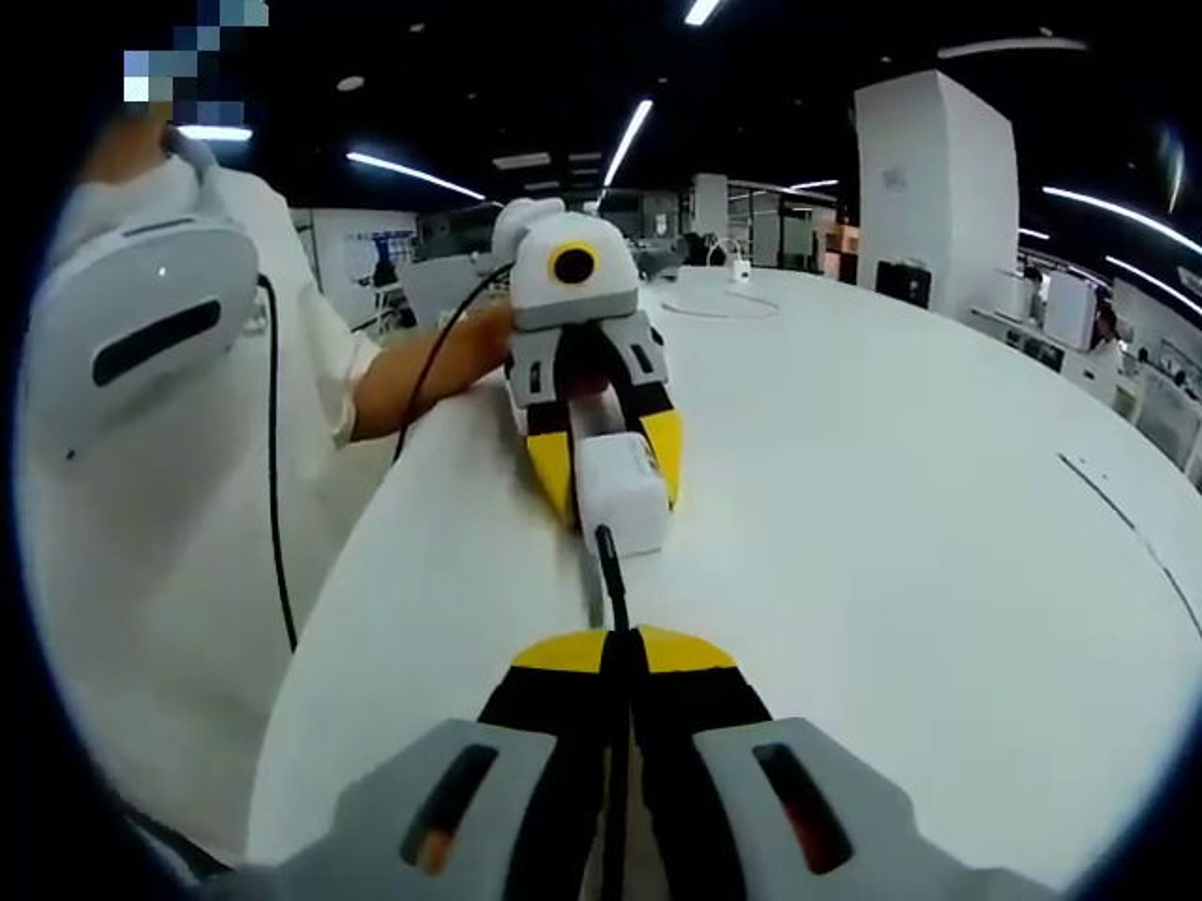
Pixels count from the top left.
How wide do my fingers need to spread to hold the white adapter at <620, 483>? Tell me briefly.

The white adapter at <620, 483>: about 3.7 cm.

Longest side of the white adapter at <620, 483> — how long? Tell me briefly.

I'd guess 5.6 cm.

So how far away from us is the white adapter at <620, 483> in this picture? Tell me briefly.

Around 16.0 cm.

